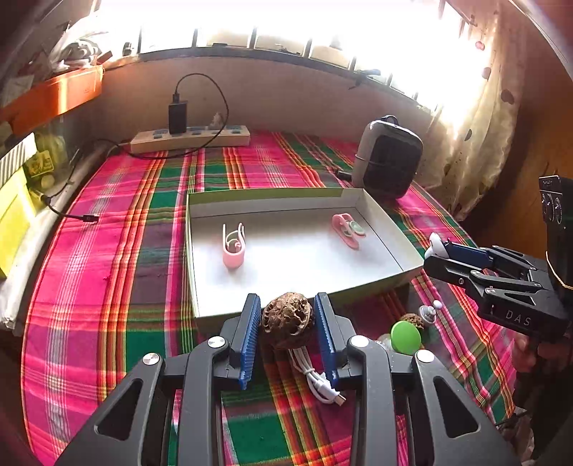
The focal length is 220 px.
**Need depth of the point at (379, 319) from the camera.**
approximately 200 mm

**Need depth of the point at (465, 201) from the camera.**
approximately 688 mm

**Need depth of the point at (177, 169) from the camera.**
approximately 324 mm

**Need depth of the point at (463, 330) from the camera.**
approximately 201 mm

